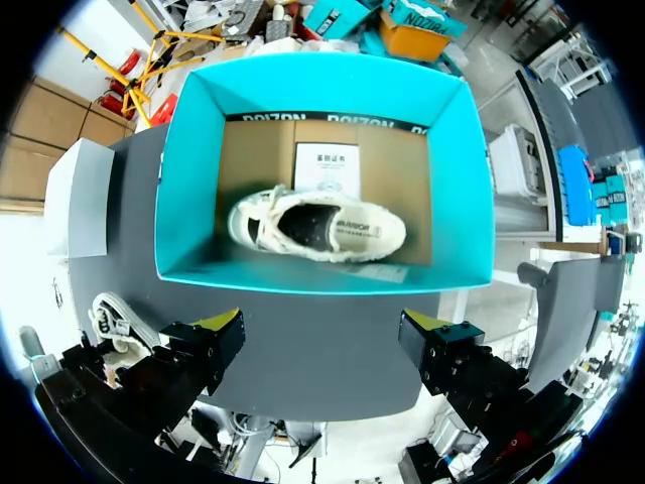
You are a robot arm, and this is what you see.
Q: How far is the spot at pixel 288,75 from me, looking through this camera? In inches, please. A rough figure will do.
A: In this image, the depth of the spot at pixel 288,75 is roughly 9 inches.
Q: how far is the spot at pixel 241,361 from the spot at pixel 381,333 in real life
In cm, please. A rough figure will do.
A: The estimated distance from the spot at pixel 241,361 to the spot at pixel 381,333 is 28 centimeters.
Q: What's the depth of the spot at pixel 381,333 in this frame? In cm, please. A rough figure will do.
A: The camera is separated from the spot at pixel 381,333 by 35 centimeters.
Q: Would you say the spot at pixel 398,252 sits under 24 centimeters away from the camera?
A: no
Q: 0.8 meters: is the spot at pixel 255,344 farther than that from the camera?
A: no
